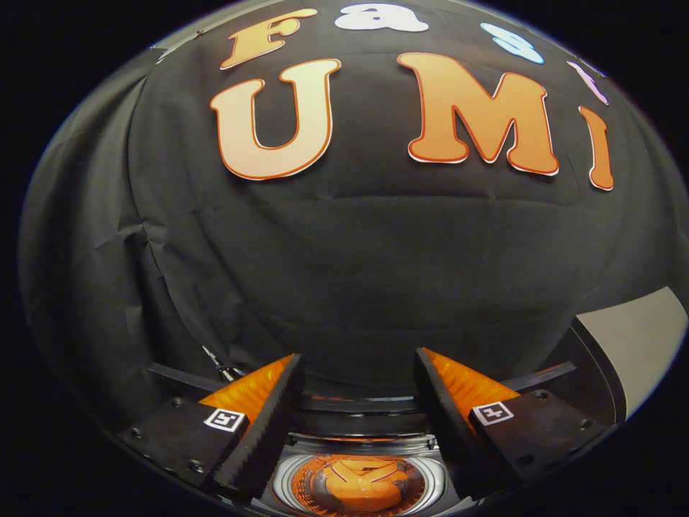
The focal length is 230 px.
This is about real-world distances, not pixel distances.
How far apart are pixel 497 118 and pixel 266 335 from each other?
909 millimetres

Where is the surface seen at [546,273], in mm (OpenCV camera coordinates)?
(517, 36, 438)

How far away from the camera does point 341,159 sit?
16.44 inches

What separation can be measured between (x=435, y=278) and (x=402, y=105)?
16.72 inches

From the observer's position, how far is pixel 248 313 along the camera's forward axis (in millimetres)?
669

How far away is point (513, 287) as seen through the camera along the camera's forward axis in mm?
472

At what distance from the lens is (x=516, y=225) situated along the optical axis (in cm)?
41.1

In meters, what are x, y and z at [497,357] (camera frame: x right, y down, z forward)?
(0.489, 0.361, 0.574)

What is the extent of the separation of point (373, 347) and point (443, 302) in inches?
9.89

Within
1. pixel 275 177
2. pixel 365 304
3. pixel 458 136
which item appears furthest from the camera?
pixel 365 304

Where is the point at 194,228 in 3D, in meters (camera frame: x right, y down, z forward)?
(-0.418, -0.099, 0.557)

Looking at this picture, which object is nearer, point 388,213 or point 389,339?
point 388,213

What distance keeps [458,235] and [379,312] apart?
28.5 cm

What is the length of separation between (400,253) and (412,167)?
20.4 cm

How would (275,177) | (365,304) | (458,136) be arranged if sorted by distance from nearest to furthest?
(458,136), (275,177), (365,304)

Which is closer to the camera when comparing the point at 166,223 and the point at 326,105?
the point at 326,105

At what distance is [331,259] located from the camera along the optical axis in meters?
0.525

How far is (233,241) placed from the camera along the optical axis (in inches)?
22.04

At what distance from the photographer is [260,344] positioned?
0.717 m

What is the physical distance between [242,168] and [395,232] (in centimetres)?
37.4

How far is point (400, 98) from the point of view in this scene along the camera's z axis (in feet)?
1.106

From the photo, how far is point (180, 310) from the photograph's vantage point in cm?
57.2

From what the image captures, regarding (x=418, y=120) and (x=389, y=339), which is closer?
(x=418, y=120)
